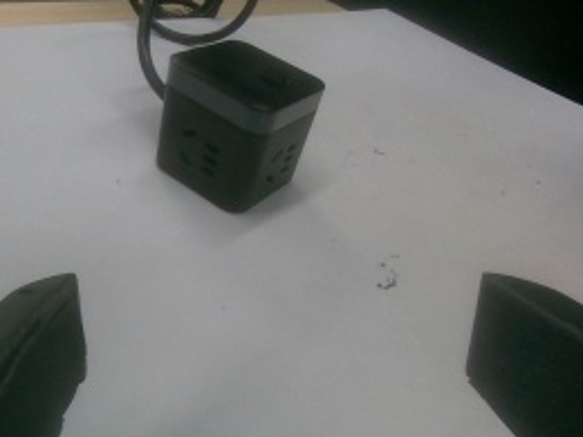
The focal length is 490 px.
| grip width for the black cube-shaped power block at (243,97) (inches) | 2.8 |
